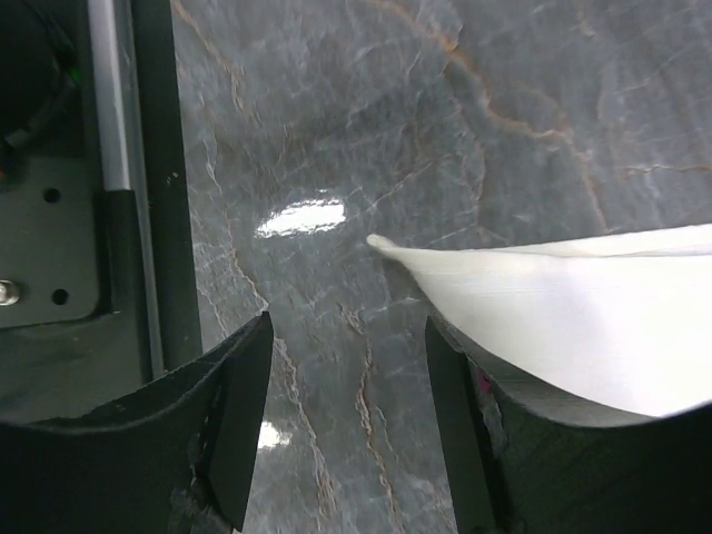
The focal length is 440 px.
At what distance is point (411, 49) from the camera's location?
0.638 ft

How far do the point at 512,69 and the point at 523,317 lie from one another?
0.369 feet

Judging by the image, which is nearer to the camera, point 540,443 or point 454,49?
point 540,443

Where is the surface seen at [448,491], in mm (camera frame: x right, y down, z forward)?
(40, 95, 184)

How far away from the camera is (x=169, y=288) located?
182 mm

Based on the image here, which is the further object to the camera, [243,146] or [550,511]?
[243,146]

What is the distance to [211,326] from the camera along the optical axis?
18.2 centimetres

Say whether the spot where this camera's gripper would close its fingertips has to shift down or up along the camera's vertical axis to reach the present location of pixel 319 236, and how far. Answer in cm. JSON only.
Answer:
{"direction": "up", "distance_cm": 3.4}

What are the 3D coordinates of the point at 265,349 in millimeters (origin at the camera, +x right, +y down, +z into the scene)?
(-28, 26, 139)

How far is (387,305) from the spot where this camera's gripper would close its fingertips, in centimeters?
4.2

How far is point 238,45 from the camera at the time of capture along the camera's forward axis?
0.189 meters

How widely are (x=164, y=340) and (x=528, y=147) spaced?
0.592ft

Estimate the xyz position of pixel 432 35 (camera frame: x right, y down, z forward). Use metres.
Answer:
(0.035, -0.105, 0.195)

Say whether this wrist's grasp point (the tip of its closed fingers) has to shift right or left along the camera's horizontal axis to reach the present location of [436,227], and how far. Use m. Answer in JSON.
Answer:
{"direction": "right", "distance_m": 0.038}

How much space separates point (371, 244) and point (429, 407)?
0.074m

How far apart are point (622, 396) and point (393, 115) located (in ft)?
0.528

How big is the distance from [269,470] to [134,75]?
179mm

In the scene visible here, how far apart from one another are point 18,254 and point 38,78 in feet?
0.219

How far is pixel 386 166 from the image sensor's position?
190 millimetres

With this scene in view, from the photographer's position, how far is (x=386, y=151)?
191 mm

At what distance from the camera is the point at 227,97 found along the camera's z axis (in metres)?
0.188

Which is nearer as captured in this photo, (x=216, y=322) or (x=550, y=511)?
(x=550, y=511)

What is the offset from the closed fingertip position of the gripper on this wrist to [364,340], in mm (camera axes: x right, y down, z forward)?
(6, 10, 36)

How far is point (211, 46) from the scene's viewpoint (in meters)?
0.188

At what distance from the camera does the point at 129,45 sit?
189mm
